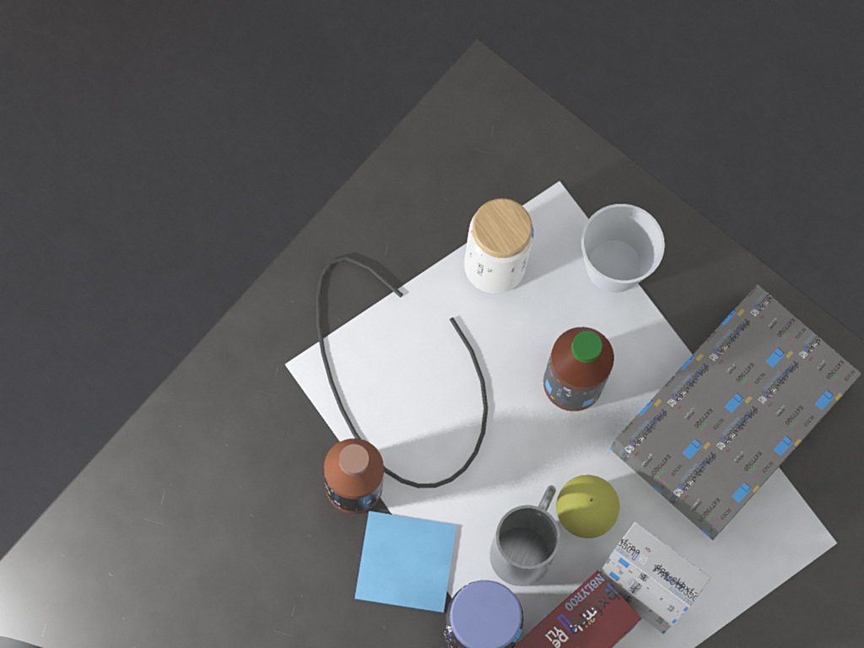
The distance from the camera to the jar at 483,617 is 2.13 meters.
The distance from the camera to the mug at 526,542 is 2.25 meters.
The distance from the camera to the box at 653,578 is 2.06 meters.
